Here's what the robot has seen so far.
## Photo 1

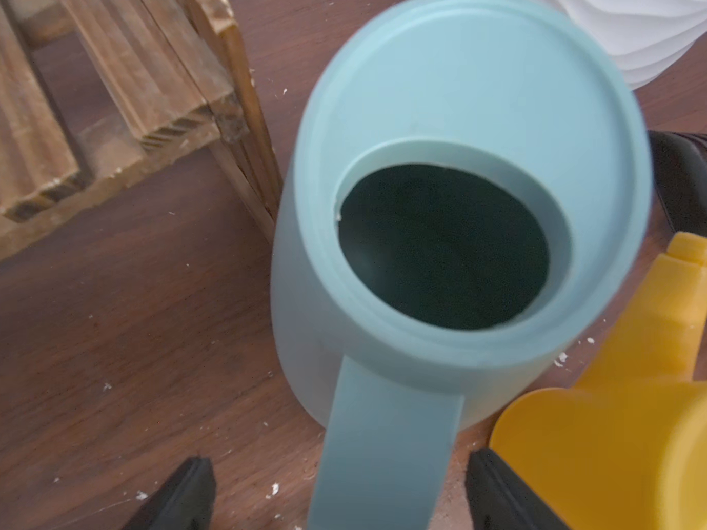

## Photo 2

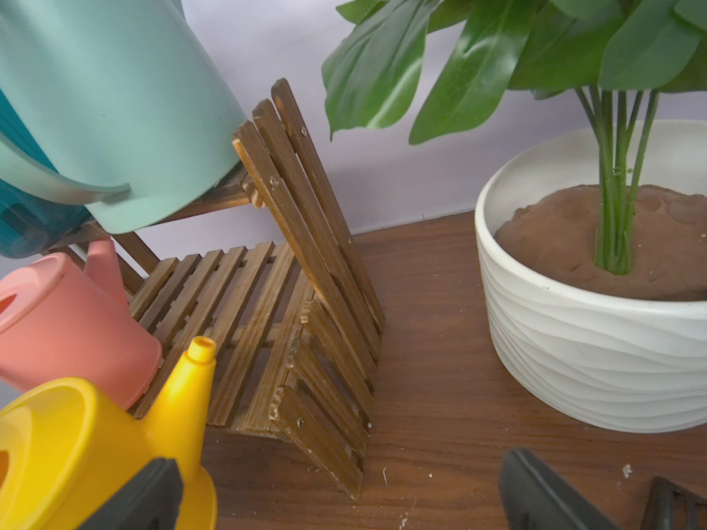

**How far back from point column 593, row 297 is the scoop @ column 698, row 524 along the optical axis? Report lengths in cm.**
Around 3.6 cm.

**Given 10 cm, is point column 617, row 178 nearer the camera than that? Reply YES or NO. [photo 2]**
NO.

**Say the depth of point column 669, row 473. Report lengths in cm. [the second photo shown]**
Around 28.1 cm.

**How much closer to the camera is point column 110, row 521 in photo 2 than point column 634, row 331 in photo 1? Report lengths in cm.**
9.9 cm.

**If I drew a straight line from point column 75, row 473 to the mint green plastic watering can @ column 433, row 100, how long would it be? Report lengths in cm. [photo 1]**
Around 27.3 cm.

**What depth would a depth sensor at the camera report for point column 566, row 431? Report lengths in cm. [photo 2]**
Around 32.0 cm.

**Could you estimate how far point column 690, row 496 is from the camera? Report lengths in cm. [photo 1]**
Around 10.8 cm.

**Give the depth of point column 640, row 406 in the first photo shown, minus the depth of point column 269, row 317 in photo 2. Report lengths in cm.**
-17.9 cm.

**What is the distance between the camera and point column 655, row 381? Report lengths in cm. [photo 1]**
Around 14.4 cm.

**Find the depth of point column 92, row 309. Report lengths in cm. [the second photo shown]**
Around 26.7 cm.

